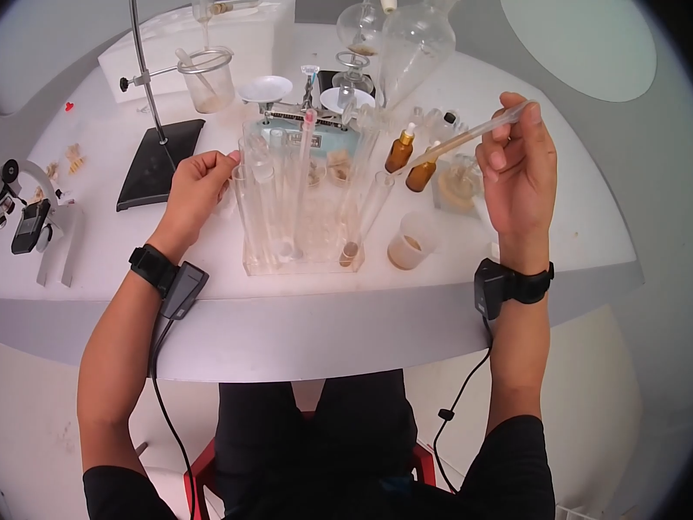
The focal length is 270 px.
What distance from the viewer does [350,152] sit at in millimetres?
412

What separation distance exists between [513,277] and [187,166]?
40.1cm

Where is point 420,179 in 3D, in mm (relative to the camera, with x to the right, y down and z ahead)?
(117, -127, 397)

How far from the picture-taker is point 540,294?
0.778 feet

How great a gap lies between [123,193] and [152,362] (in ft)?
0.91

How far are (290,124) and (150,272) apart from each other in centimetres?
30.3

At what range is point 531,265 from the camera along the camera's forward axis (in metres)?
0.23

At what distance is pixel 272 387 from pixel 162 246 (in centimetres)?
42.2

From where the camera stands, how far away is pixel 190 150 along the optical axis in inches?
15.00

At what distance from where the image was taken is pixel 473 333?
353 mm

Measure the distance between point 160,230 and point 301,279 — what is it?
181 mm

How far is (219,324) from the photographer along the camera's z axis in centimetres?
28.7

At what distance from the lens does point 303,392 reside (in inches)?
22.50

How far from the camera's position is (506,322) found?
0.944 ft

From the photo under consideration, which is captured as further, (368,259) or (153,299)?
(368,259)

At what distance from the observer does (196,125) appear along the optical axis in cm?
38.9

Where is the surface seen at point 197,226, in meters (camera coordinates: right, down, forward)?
(-0.176, -0.041, 0.280)

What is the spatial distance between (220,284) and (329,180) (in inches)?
8.45

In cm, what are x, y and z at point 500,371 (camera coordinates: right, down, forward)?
(22.6, 15.6, 31.4)
